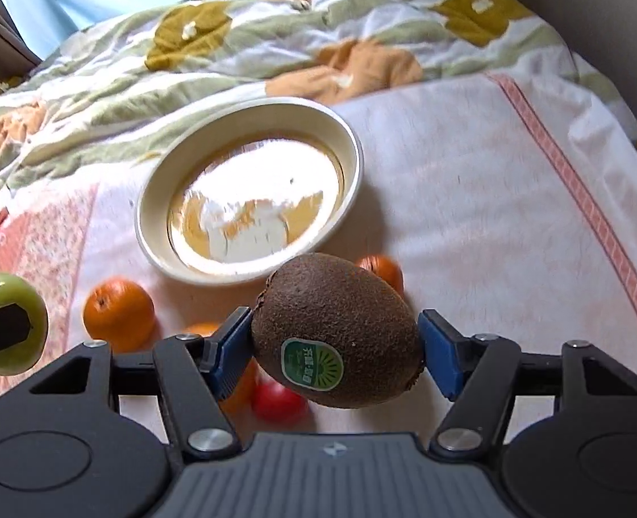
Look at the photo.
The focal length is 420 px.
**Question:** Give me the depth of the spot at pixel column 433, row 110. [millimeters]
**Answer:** 380 mm.

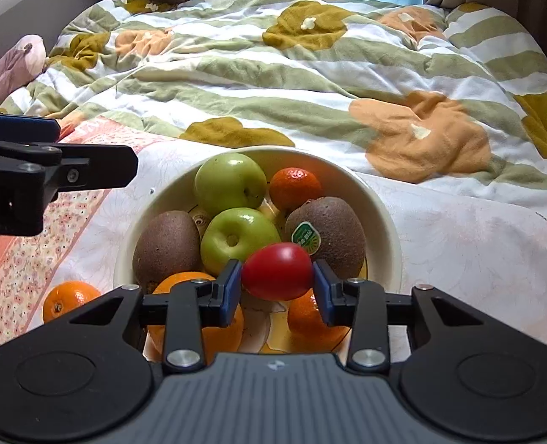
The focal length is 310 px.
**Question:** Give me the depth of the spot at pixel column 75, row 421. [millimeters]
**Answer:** 36 mm.

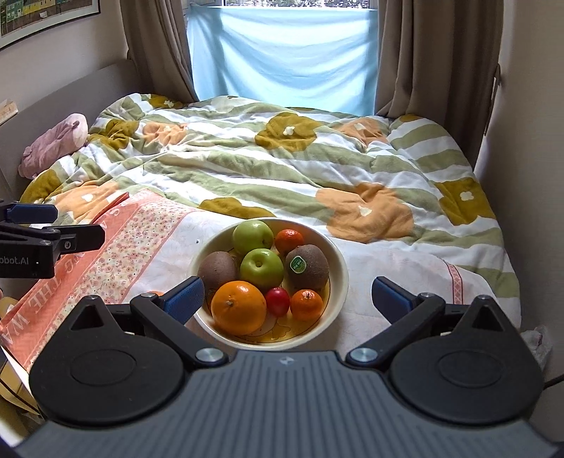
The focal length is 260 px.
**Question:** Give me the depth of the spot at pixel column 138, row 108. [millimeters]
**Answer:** 1186 mm.

